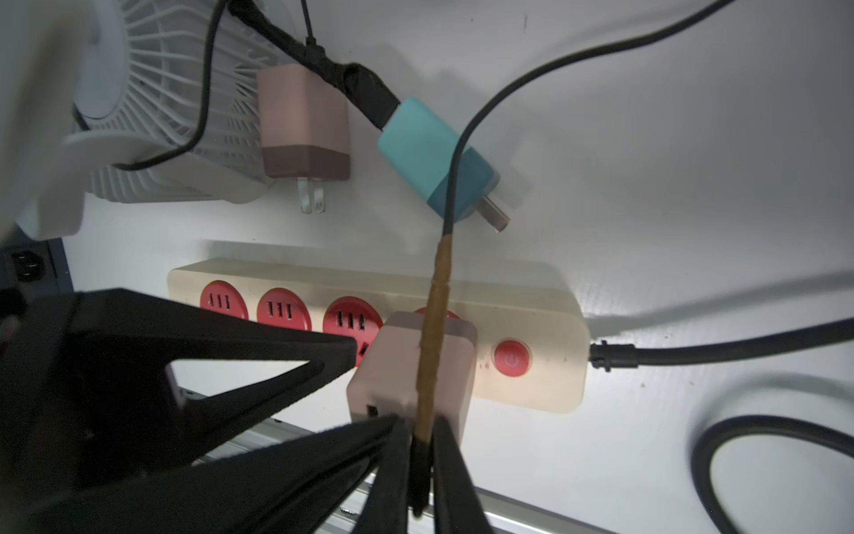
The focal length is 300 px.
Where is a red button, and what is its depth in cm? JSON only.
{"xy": [511, 358], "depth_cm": 13.7}
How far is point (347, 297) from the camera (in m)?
0.16
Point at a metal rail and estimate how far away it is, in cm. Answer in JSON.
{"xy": [532, 515], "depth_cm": 18.4}
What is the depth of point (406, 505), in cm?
6.9
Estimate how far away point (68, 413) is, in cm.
7.7
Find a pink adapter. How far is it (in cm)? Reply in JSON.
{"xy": [392, 370], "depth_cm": 10.4}
